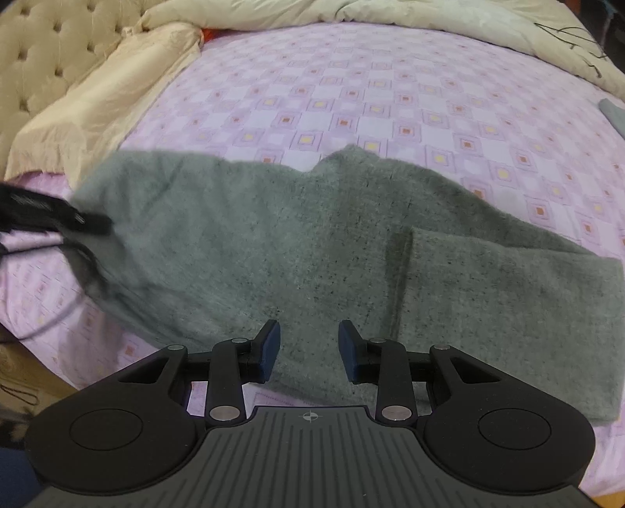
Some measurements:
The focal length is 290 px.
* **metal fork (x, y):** no metal fork in this image
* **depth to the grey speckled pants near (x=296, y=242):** 24.9 cm
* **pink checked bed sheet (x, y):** (x=351, y=97)
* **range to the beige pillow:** 41.2 cm
